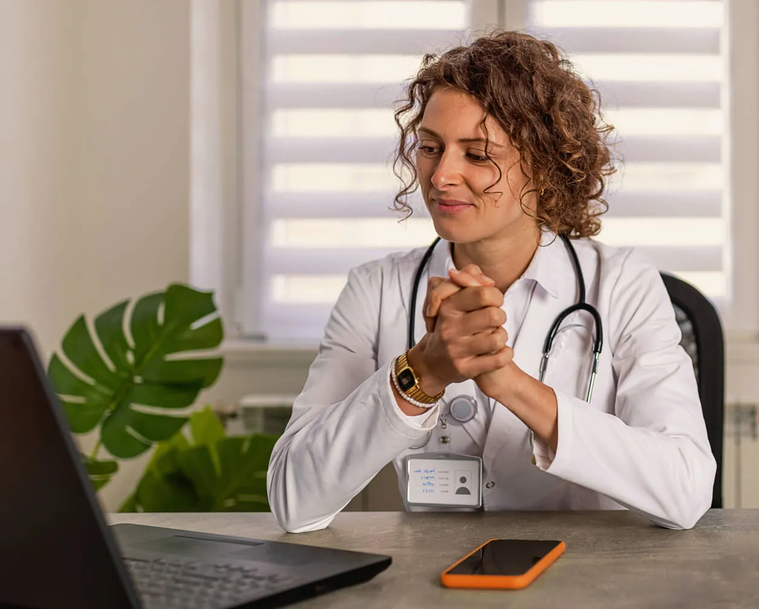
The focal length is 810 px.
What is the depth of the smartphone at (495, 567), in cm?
80.3
